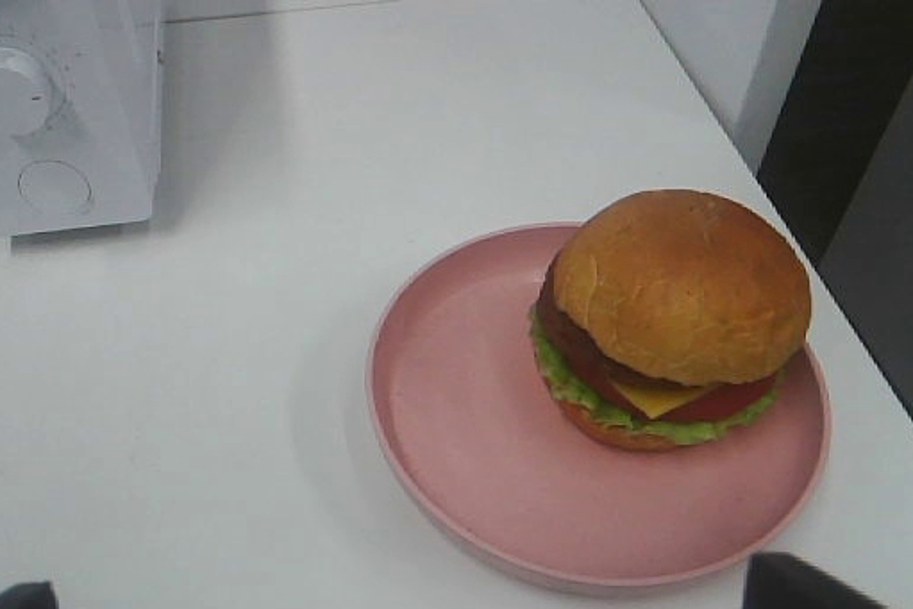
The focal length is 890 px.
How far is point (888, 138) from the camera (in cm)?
128.8
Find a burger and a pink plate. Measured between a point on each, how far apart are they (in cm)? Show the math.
Burger: pixel (674, 315), depth ≈ 35.4 cm
Pink plate: pixel (486, 431), depth ≈ 42.0 cm
Difference in the image plane ≈ 8.2 cm
Depth difference = 42.0 - 35.4 = 6.6 cm
Distance = sqrt(difference in the image plane^2 + depth difference^2) = sqrt(8.2^2 + 6.6^2) = 10.5 cm
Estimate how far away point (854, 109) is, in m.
1.27
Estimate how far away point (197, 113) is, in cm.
59.6
